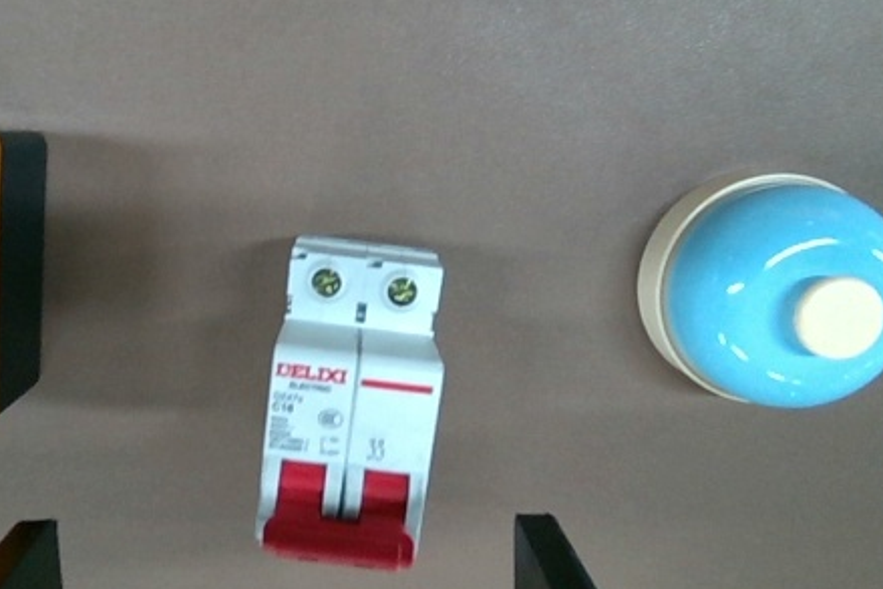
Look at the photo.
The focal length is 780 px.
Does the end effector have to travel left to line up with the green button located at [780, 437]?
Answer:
I can't find the green button in this picture.
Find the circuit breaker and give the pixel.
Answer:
[352, 399]
